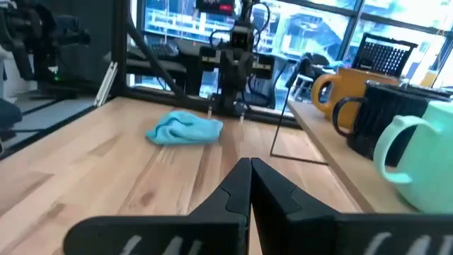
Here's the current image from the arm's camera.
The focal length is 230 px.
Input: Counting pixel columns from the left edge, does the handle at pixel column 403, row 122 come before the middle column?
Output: no
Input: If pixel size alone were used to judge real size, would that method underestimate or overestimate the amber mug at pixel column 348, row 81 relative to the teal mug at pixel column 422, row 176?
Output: underestimate
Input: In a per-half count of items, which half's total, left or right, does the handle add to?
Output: right
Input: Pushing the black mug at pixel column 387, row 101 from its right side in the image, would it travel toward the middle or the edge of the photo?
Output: the middle
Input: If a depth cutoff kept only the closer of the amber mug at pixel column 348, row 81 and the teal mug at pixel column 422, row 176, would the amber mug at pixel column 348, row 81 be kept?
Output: no
